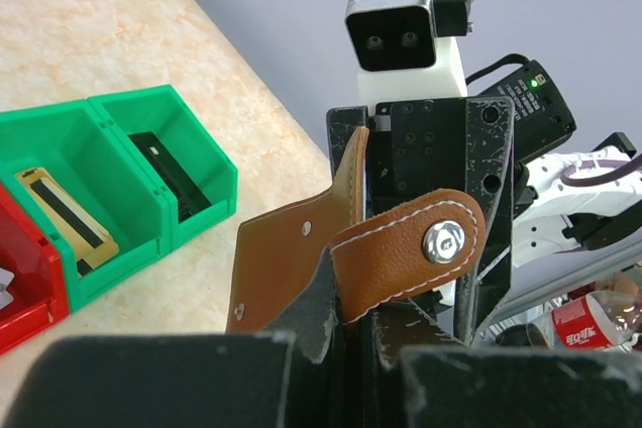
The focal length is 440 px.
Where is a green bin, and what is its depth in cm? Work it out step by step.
Location: (55, 136)
Edge pixels: (29, 109), (132, 273)
Size in pixels = √((132 - 29)² + (273 - 109)²) = 194 px
Actual size ≈ 18.2 cm
Distance = focal length · actual size / size in pixels = 440 · 18.2 / 194 = 41.3 cm
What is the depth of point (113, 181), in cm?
46.6
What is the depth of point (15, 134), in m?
0.404
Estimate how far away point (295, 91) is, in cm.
91.4
